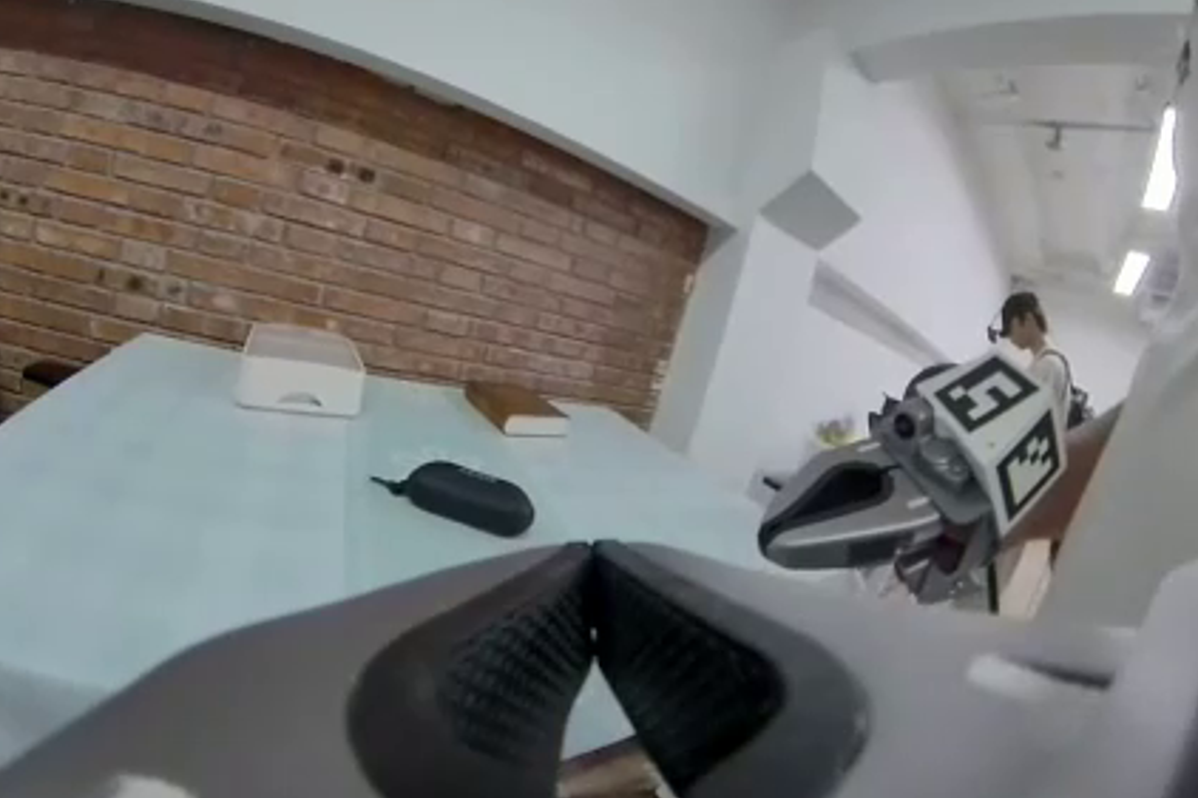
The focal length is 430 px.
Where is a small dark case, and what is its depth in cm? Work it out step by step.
Location: (461, 495)
Edge pixels: (406, 476), (533, 518)
Size in the image = √((533 − 406)² + (518 − 476)²) = 134 px
Physical size ≈ 16.1 cm
Depth = focal length × physical size / size in the image = 430 × 16.1 / 134 = 51.7 cm
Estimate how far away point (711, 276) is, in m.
1.363
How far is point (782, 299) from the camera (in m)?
1.368
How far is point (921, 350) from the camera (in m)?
2.561
